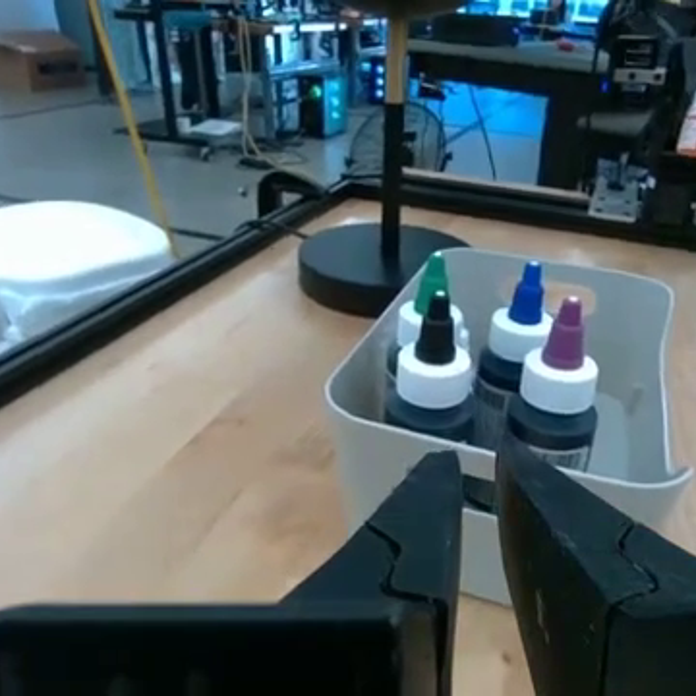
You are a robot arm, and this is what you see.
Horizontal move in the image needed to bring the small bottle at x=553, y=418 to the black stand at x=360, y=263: left.
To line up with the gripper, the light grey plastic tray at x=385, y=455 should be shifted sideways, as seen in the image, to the right.
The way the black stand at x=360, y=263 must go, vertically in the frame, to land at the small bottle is down.
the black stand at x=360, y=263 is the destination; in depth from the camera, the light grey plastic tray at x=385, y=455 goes farther
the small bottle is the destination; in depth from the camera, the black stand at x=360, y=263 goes closer
